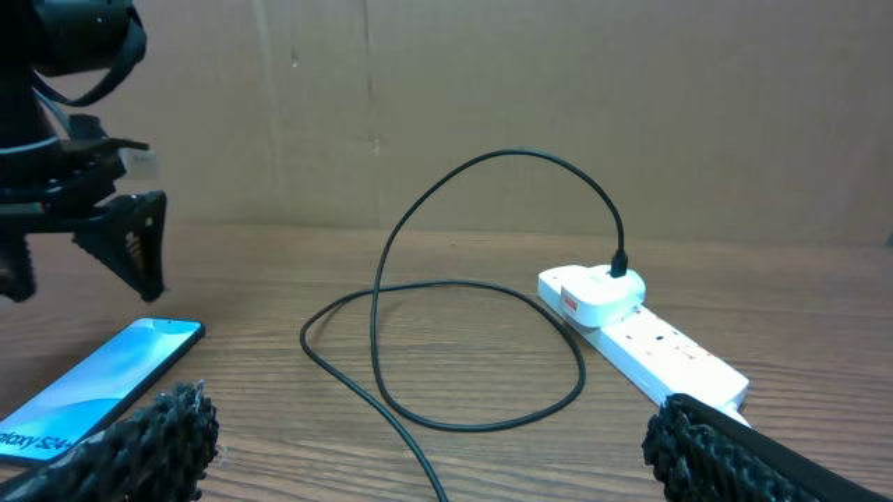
Distance, please: fingertips to the white power strip at (656, 347). (in centimetres) around 31.7 cm
